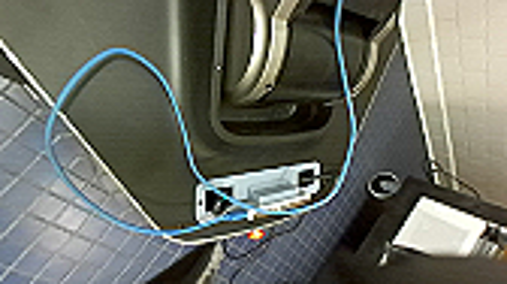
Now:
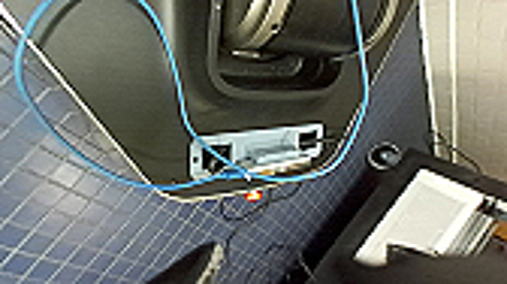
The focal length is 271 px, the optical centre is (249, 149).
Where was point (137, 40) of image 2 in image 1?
[147, 99]
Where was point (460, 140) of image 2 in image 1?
[457, 167]
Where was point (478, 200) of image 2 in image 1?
[481, 227]
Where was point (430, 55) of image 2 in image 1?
[418, 87]
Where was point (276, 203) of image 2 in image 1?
[279, 237]
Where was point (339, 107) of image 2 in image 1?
[333, 145]
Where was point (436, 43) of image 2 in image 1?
[423, 76]
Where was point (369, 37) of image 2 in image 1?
[355, 86]
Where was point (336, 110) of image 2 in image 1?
[330, 148]
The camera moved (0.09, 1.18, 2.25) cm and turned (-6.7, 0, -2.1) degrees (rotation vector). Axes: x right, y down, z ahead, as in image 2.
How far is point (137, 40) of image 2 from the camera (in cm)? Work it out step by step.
Match in image 1: (147, 99)
Lens distortion: small
Corrected for the turn = (147, 99) rotated by (6.7, 0, 2.1) degrees = (146, 61)
Shift in y = 61 - 40 = 21 px
Pixels from centre = 61 - 149 = -88 px
Depth = (focal length · move down - pixels from centre · move ahead) / shift = (271 · 1.18 - (-88) · 2.25) / 21 = (319.78 - (-198)) / 21 = 517.78 / 21 = 24.7 cm
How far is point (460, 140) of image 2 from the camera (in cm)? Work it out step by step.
Match in image 1: (457, 167)
Lens distortion: small
Corrected for the turn = (457, 167) rotated by (6.7, 0, 2.1) degrees = (456, 143)
Shift in x = 456 - 460 = -4 px, too small to triangulate
Estimated depth ≈ 151.2 cm
